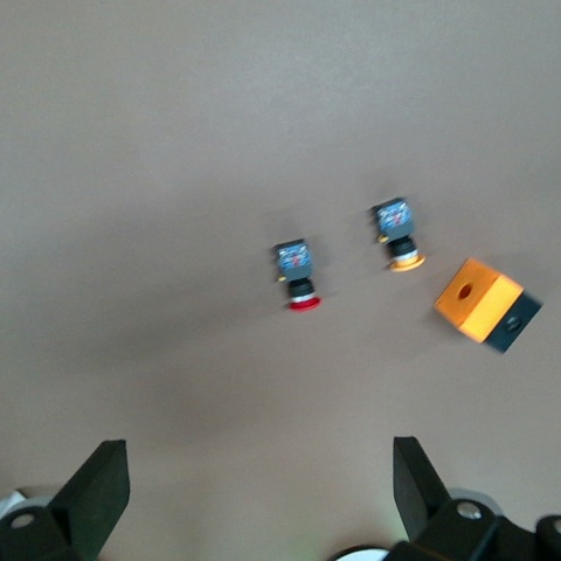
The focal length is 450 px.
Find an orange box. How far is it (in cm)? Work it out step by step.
Location: (484, 300)
Endpoints: (451, 279), (521, 331)
Span in the image = √((521 − 451)² + (331 − 279)²) = 87 px
Physical span ≈ 9.6 cm
Distance = focal length × physical span ÷ span in the image = 450 × 9.6 ÷ 87 = 49.7 cm
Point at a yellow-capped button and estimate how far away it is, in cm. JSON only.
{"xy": [397, 234], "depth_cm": 50.0}
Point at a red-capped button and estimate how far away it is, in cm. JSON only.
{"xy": [297, 276], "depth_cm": 50.3}
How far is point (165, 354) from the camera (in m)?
0.55
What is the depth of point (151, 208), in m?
0.50
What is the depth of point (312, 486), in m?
0.63
